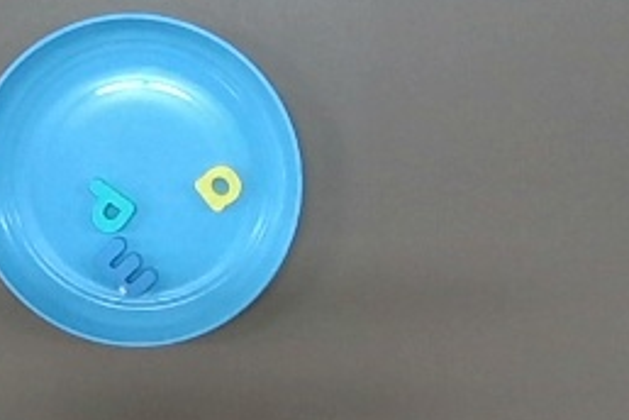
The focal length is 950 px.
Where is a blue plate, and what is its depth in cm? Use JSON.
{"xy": [132, 155], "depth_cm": 57.1}
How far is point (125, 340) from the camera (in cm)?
57.3
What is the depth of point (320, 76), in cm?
57.3
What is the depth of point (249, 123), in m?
0.566
